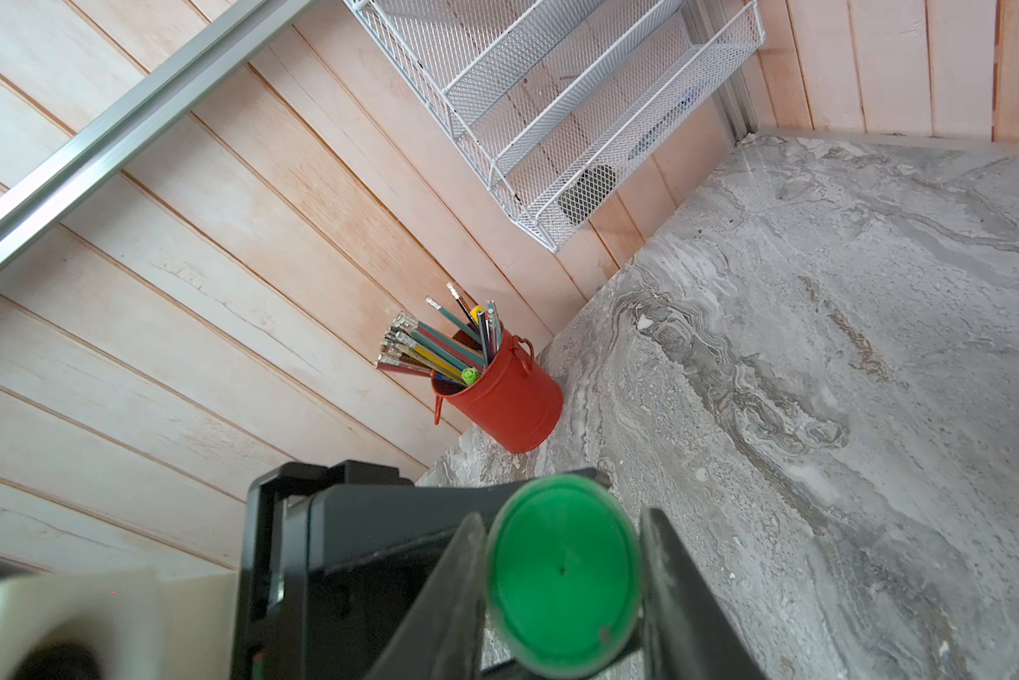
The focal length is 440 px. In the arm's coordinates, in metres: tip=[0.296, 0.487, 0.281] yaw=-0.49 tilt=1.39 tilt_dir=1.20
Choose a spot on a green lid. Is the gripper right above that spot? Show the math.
Green lid: at (563, 548)
Where the gripper would land: (570, 538)
Gap right in the picture ≈ 0.002 m
Gap up in the picture ≈ -0.004 m
Picture right, in the arm's axes = (cos(yaw), sin(yaw)) = (cos(-0.49), sin(-0.49)) = (0.882, -0.471)
Picture up, in the arm's axes = (-sin(yaw), cos(yaw)) = (0.471, 0.882)
Move = gap right · picture right + gap up · picture up = 0.002 · (0.882, -0.471) + (-0.004) · (0.471, 0.882) = (0.000, -0.004) m
Goal = tip + move = (0.296, 0.487) + (0.000, -0.004) = (0.296, 0.483) m
Distance to move = √(0.000² + (-0.004)²) = 0.004 m
Lined up (within 0.02 m)? 0.004 < 0.02, so yes
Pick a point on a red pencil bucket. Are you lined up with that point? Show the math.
Red pencil bucket: at (511, 401)
Where the gripper would land: (570, 538)
Gap right in the picture ≈ -0.194 m
Gap up in the picture ≈ 0.239 m
Picture right, in the arm's axes = (cos(yaw), sin(yaw)) = (cos(-0.49), sin(-0.49)) = (0.882, -0.471)
Picture up, in the arm's axes = (-sin(yaw), cos(yaw)) = (0.471, 0.882)
Move = gap right · picture right + gap up · picture up = -0.194 · (0.882, -0.471) + 0.239 · (0.471, 0.882) = (-0.059, 0.302) m
Goal = tip + move = (0.296, 0.487) + (-0.059, 0.302) = (0.237, 0.789) m
Distance to move = √((-0.059)² + 0.302²) = 0.308 m
Lined up (within 0.02 m)? 0.308 ≥ 0.02, so no
